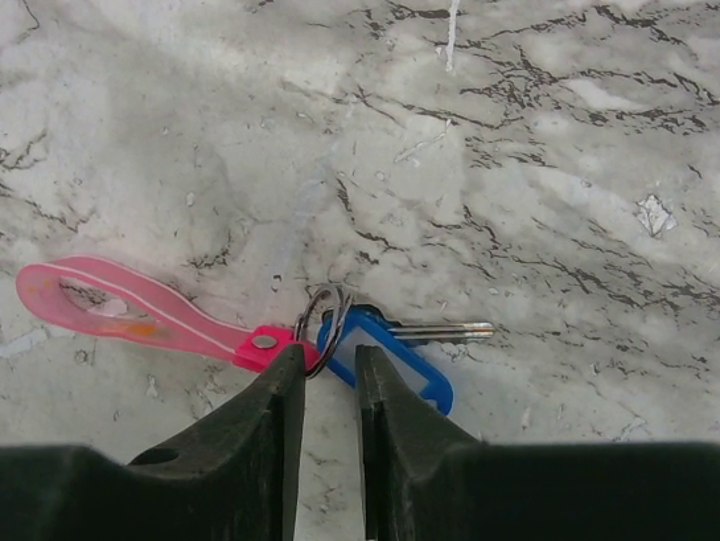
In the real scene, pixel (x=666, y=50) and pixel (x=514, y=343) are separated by 9.1cm, point to point.
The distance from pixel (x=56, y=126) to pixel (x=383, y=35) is 11.7cm.
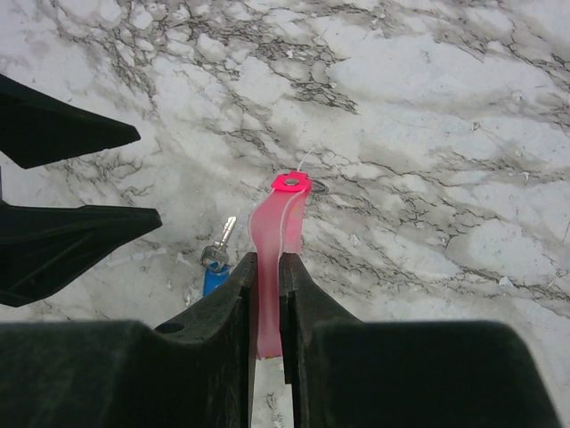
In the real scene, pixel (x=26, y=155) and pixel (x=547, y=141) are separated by 38.9cm, point to point.
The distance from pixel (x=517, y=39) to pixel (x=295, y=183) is 28.0cm.
